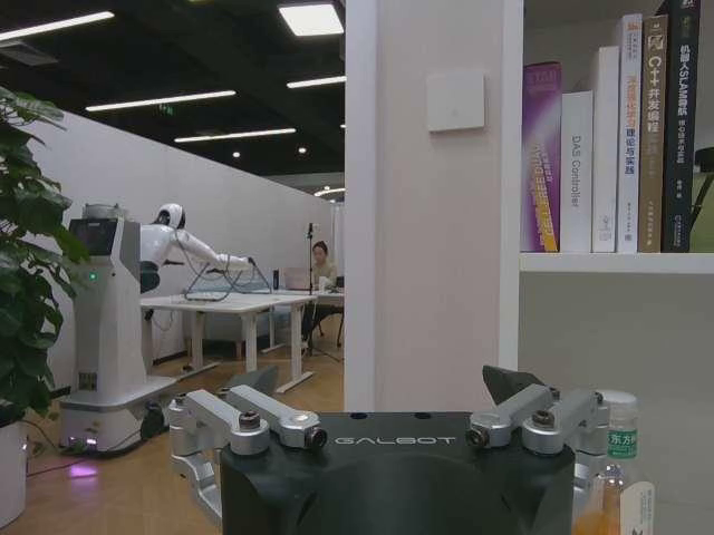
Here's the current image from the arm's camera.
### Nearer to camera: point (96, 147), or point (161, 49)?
Point (96, 147).

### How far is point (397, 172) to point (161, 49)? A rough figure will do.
6.5m.

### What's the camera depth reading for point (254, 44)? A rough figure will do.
5.6m.

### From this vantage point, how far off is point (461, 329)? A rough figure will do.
0.7m.

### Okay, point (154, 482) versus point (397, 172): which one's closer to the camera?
Point (397, 172).

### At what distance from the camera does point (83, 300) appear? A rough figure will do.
2.3m.

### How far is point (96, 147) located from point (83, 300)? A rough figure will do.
1.9m.

